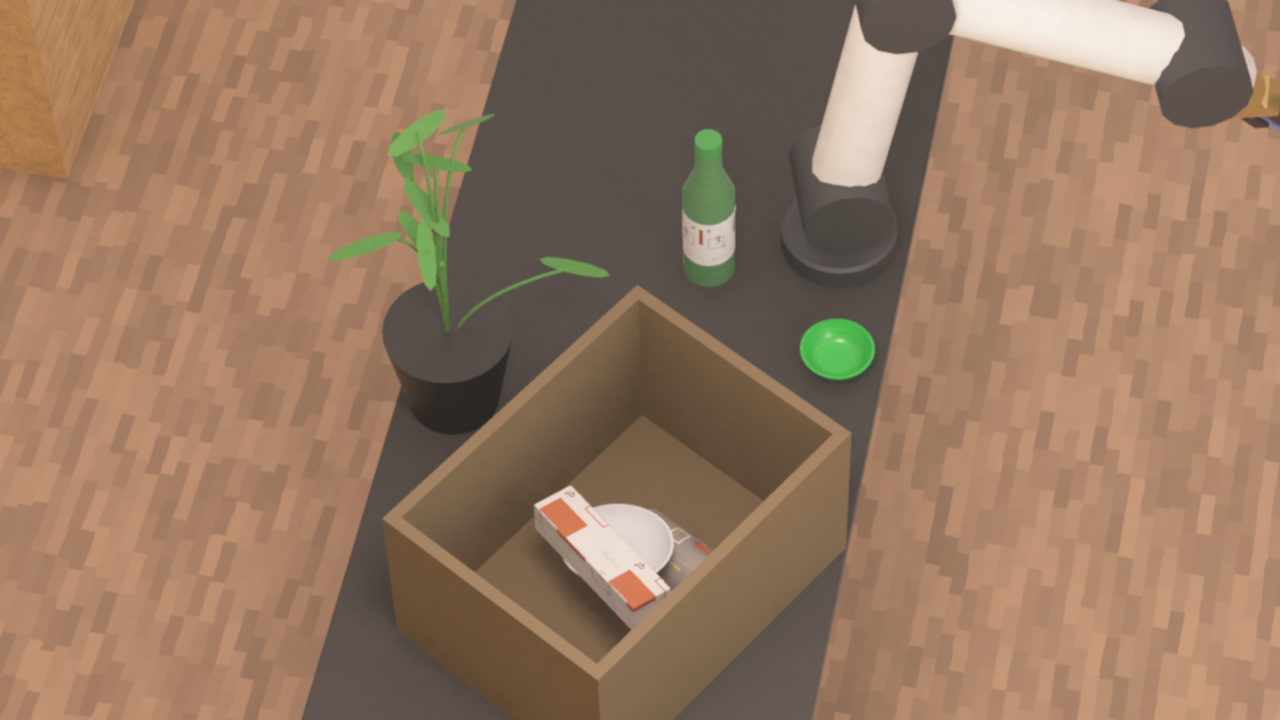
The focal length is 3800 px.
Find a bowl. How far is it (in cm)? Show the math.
Position in the image: (837, 349)
Opposite edges: (800, 350), (874, 350)
Span in pixels = 874 − 800 = 74 px
Actual span ≈ 8.4 cm
Depth = focal length × actual span / span in pixels = 3800 × 8.4 / 74 = 431.4 cm
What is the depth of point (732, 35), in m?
4.614
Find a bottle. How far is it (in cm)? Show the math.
Position in the image: (708, 215)
Opposite edges: (682, 207), (734, 207)
Span in pixels = 734 − 682 = 52 px
Actual span ≈ 5.9 cm
Depth = focal length × actual span / span in pixels = 3800 × 5.9 / 52 = 431.2 cm
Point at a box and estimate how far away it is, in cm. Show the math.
Position in the image: (599, 555)
Opposite edges: (578, 572), (617, 534)
Span in pixels = √((617 − 578)² + (572 − 534)²) = 54 px
Actual span ≈ 5.8 cm
Depth = focal length × actual span / span in pixels = 3800 × 5.8 / 54 = 408.1 cm
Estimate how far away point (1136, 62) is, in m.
4.101
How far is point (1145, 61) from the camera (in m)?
4.101
